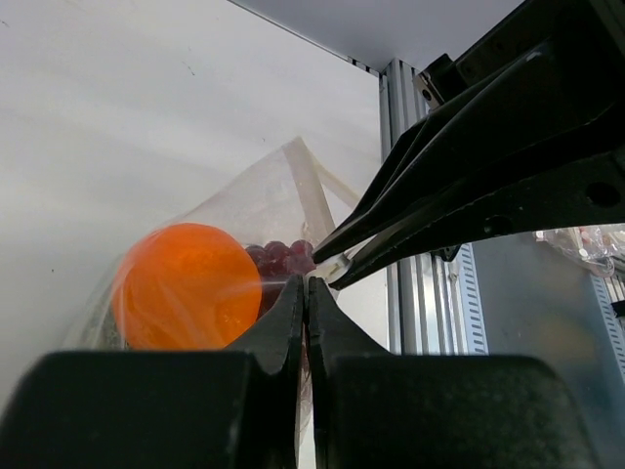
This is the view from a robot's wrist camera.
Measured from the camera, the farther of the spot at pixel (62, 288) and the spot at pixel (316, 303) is the spot at pixel (62, 288).
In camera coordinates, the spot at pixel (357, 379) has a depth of 3 cm.
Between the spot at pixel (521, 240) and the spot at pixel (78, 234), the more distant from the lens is the spot at pixel (521, 240).
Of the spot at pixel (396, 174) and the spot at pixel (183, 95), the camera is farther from the spot at pixel (183, 95).
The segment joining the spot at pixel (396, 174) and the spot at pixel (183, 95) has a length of 38 cm.
